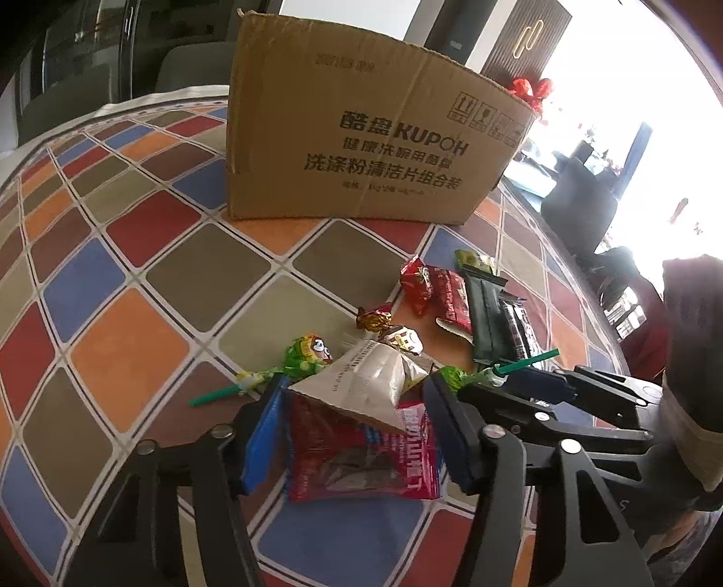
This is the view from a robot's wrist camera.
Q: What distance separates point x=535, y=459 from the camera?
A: It's about 6 centimeters away.
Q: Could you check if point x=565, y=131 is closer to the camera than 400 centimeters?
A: yes
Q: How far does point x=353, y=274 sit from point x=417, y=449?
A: They're about 12 centimeters apart.
